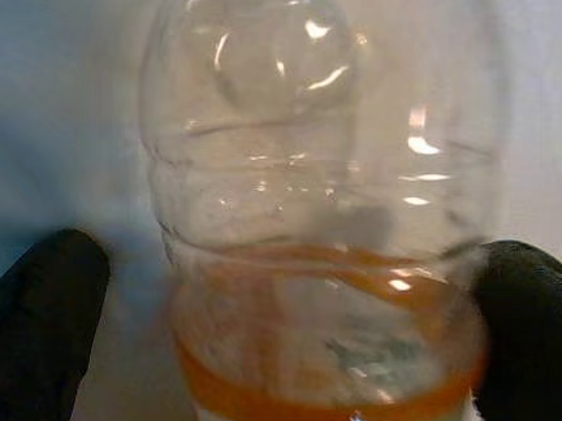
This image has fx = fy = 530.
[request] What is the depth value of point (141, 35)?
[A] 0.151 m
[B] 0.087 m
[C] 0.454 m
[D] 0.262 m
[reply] B
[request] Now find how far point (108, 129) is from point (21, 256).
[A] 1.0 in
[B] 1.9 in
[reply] A
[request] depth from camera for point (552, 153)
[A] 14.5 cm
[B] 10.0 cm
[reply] A
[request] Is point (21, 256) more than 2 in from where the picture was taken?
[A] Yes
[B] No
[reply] A
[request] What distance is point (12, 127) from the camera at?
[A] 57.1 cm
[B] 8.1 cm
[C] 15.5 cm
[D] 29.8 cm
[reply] B
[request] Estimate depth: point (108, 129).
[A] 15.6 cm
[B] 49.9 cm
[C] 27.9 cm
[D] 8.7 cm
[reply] D
